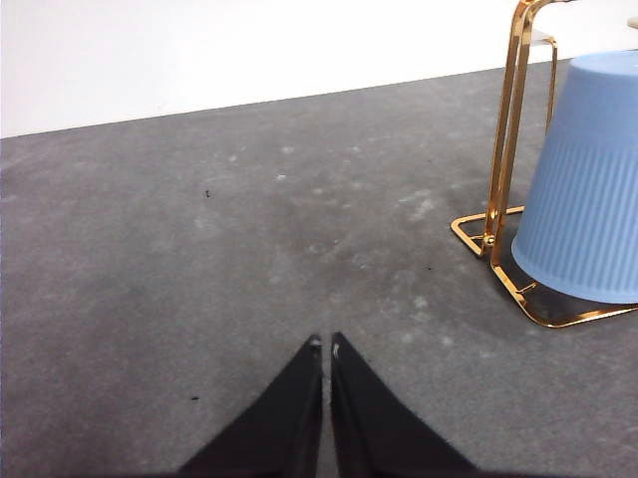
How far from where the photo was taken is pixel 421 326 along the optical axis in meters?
0.283

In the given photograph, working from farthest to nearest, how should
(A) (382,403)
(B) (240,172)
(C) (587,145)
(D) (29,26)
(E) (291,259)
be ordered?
(D) (29,26) → (B) (240,172) → (E) (291,259) → (C) (587,145) → (A) (382,403)

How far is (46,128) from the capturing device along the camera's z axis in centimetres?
64.0

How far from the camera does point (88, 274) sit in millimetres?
354

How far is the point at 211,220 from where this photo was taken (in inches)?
16.10

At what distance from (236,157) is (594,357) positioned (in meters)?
0.402

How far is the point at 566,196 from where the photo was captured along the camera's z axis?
22.4 centimetres

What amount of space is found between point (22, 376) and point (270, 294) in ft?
0.513

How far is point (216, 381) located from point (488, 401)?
0.487ft

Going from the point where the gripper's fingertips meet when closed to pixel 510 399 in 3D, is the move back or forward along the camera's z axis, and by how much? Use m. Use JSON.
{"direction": "forward", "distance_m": 0.113}

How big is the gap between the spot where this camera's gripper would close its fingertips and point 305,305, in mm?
185

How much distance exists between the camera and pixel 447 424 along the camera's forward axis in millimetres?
226

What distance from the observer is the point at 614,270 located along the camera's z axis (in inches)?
8.69

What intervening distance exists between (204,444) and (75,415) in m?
0.078

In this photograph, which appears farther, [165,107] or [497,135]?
[165,107]

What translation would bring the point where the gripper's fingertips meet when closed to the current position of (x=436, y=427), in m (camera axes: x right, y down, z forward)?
(0.053, 0.064, 0.103)

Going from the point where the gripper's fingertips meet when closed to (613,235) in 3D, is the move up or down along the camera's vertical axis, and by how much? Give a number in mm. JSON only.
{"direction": "up", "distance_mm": 32}

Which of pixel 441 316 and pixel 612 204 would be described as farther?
pixel 441 316

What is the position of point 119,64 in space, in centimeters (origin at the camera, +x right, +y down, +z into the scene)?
(-28.1, -23.8, 61.7)

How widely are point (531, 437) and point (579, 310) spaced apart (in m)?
0.102

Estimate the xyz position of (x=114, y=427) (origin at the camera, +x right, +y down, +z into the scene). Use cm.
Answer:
(-11.1, 9.9, 23.9)

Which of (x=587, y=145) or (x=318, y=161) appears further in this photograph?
(x=318, y=161)

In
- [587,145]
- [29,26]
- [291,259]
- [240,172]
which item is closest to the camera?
[587,145]

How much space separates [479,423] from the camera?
8.88 inches

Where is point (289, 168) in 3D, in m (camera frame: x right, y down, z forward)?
(-0.040, -0.077, 0.489)

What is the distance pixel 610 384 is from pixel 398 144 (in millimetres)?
342

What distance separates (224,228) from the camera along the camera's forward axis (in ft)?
1.299
